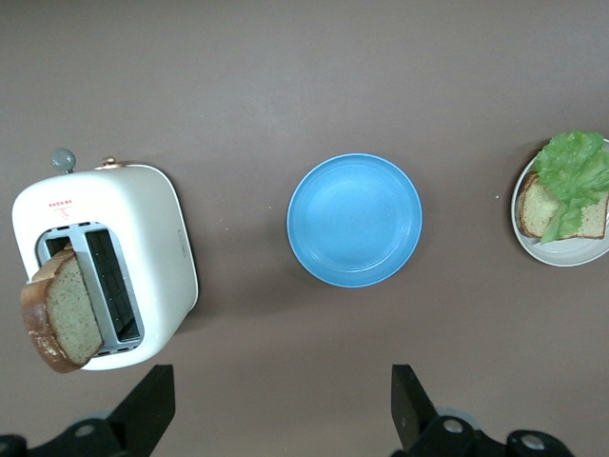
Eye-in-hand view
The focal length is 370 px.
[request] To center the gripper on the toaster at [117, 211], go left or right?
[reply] left
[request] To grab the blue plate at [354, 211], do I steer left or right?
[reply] right
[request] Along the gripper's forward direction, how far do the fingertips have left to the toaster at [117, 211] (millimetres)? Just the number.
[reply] 224
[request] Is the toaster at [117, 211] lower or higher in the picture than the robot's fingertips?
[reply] higher
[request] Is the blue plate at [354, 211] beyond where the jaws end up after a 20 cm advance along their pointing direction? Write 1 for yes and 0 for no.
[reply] 1
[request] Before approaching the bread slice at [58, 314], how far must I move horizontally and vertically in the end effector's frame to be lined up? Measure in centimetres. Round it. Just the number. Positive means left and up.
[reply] [22, -3]
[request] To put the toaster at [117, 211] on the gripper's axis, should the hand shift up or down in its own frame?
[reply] up
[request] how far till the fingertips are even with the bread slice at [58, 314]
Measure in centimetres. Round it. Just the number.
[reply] 17
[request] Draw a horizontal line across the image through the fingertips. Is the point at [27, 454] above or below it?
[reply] below
